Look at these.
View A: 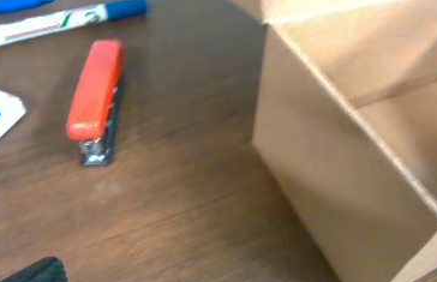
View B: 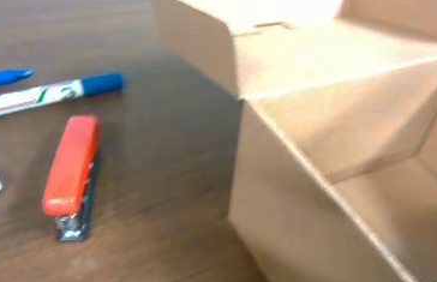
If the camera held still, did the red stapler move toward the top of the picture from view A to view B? No.
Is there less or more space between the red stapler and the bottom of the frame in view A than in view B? More.
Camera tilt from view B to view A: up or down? Down.
